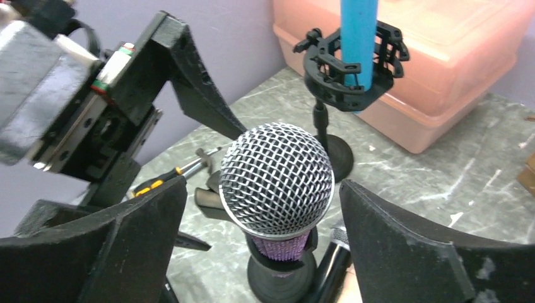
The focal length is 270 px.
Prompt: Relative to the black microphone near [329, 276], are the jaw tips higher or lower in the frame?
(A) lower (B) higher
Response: (B)

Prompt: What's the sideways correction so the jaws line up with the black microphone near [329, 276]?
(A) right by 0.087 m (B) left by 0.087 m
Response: (A)

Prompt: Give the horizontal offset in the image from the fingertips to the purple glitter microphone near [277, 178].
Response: Right by 0.008 m

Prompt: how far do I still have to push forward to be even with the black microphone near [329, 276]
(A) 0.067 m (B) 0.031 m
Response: (B)

